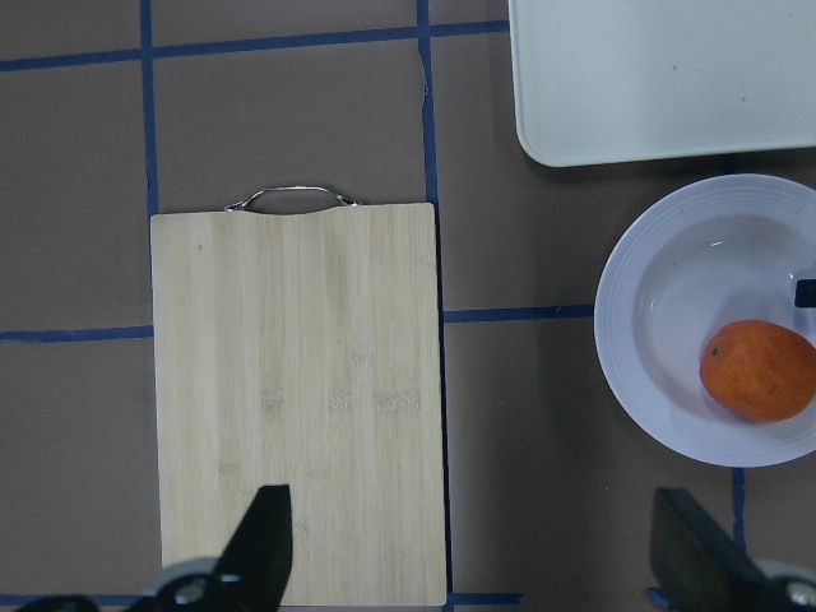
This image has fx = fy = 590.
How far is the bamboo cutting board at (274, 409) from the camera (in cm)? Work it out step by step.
Real size ≈ 24.7 cm
Opposite edges: (157, 413), (440, 404)
Apparent size = √((440 − 157)² + (413 − 404)²) = 283 px
Distance from the camera = focal length × real size ÷ apparent size = 590 × 24.7 ÷ 283 = 51.5 cm
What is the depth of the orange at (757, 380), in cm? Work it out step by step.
Real size ≈ 7.9 cm
Opposite edges: (757, 320), (757, 422)
Apparent size = 422 − 320 = 102 px
Distance from the camera = focal length × real size ÷ apparent size = 590 × 7.9 ÷ 102 = 45.7 cm
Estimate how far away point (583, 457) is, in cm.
49.3
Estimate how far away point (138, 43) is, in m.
0.51
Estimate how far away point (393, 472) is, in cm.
49.9
